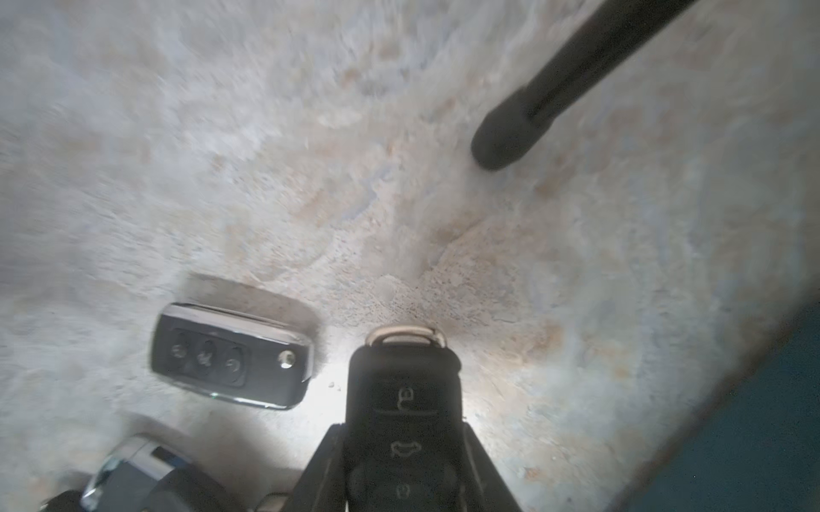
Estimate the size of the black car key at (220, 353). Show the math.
True size ~ 7.0 cm
Endpoints: (153, 338), (310, 373)
Size in pixels = sqrt((310 - 153)**2 + (373 - 338)**2) = 161 px
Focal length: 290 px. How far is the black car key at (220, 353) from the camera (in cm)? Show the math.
Distance = focal length * true size / size in pixels = 290 * 7.0 / 161 = 12.6 cm
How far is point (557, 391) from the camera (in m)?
0.132
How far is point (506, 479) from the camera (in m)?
0.140
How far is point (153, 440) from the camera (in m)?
0.154
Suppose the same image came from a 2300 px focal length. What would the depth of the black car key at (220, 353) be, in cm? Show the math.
Distance = focal length * true size / size in pixels = 2300 * 7.0 / 161 = 100.0 cm
